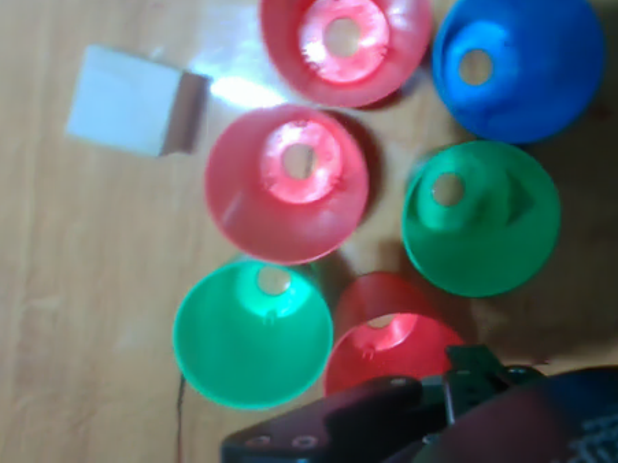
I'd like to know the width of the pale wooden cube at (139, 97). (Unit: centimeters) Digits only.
4.7
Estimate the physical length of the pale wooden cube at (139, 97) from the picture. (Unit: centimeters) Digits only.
7.2
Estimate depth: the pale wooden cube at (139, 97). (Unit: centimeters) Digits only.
31.9
